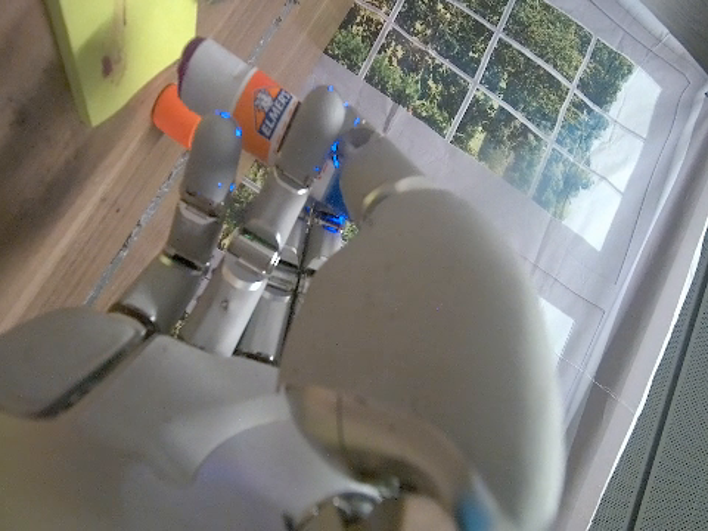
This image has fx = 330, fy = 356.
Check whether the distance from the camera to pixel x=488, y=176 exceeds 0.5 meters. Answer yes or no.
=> yes
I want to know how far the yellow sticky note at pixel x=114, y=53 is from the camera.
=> about 0.121 meters
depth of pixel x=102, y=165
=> about 0.158 meters
